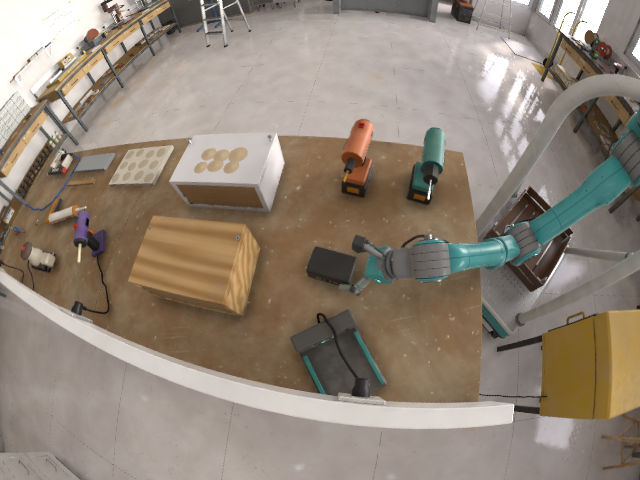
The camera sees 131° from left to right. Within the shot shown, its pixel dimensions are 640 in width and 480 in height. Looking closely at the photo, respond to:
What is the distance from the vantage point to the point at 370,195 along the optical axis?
834 millimetres

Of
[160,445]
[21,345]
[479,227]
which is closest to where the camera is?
[479,227]

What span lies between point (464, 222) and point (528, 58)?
4.579 m

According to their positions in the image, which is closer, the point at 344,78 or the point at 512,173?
the point at 512,173

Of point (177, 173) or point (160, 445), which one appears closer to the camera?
point (177, 173)

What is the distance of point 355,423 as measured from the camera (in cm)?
39.6

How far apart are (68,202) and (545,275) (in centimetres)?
252.6

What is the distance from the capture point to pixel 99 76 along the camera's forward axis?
10.338 feet

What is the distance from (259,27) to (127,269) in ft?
14.788

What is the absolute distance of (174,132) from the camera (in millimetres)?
2402

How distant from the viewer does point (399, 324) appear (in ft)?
2.155

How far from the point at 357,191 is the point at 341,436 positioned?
1.244 m

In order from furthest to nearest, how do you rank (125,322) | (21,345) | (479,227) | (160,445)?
(21,345)
(160,445)
(479,227)
(125,322)

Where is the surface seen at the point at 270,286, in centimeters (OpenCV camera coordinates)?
(-13.1, 12.3, 72.7)

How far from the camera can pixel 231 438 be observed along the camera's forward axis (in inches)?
48.40

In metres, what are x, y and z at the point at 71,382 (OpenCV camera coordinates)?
(-1.921, 1.101, 1.348)

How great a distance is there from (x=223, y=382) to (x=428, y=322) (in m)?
0.499

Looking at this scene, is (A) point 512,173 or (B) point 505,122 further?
(B) point 505,122

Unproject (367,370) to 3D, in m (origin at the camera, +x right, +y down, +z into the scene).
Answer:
(0.109, 0.298, 0.586)

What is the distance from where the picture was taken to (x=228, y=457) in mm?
1175

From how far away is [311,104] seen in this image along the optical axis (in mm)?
2376

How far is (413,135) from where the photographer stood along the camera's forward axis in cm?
211.1

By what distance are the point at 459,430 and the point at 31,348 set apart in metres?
3.470
